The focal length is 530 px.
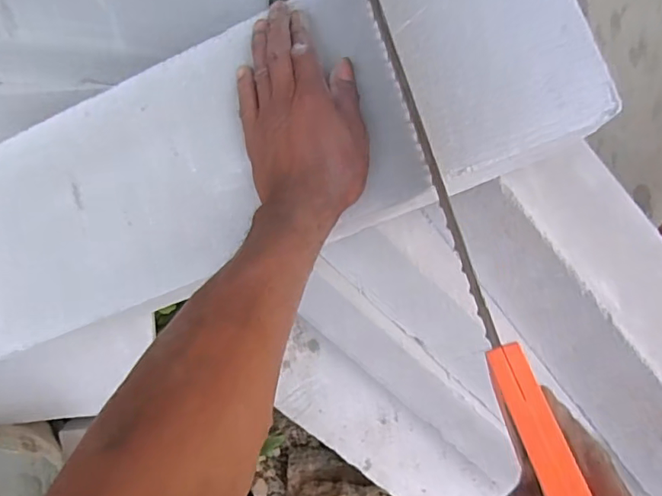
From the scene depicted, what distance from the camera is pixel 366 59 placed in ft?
1.442

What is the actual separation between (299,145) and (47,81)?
0.349m

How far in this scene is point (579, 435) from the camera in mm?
314

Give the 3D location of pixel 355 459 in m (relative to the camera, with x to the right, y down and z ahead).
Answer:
(0.035, 0.318, 0.796)

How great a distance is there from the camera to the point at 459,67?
1.395 feet

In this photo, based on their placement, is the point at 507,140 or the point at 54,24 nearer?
the point at 507,140

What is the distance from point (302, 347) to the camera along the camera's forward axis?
0.758 meters

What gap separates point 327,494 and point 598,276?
57.7cm

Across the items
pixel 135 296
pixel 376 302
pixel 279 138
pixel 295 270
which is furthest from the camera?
pixel 376 302

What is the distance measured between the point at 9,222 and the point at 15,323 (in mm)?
97

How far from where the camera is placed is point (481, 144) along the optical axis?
16.69 inches

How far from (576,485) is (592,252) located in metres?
0.317

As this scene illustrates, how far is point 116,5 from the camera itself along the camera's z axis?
1.684 ft

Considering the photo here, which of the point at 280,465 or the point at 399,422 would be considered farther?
the point at 280,465

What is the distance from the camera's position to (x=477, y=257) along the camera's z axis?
58.3 centimetres

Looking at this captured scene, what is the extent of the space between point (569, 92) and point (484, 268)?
0.727ft

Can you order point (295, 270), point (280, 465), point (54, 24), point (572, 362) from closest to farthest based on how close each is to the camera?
point (295, 270) → point (54, 24) → point (572, 362) → point (280, 465)

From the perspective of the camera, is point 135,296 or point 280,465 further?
point 280,465

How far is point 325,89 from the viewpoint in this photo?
1.359 feet

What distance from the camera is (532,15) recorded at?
417mm

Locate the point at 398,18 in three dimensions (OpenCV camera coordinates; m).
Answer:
(0.052, -0.183, 0.436)

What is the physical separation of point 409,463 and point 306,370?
0.219m

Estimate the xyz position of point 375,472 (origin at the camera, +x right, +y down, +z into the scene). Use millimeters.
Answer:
(67, 343, 811)
